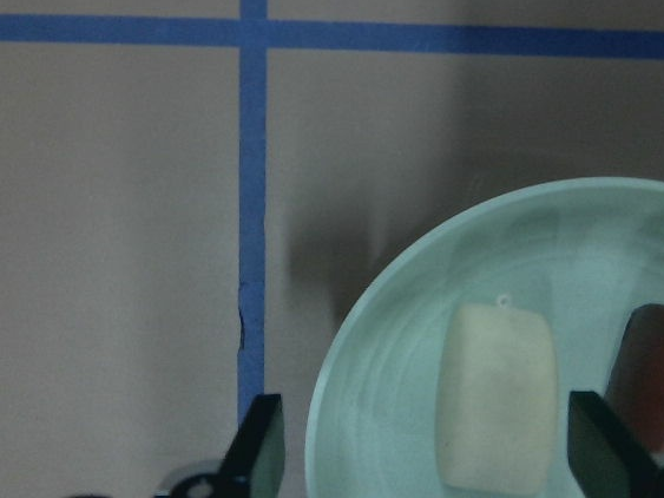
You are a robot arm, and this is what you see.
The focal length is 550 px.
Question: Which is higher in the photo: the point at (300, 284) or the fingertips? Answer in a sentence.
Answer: In the photo, the point at (300, 284) appears higher than the fingertips.

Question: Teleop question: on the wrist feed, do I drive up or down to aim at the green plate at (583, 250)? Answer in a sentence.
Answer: To line up on the green plate, the camera view shows the gripper should go up.

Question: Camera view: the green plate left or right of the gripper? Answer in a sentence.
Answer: With respect to the fingers, the green plate is located on the right.

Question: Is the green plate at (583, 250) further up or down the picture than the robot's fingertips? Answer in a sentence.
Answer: The green plate at (583, 250) is further up in the picture.

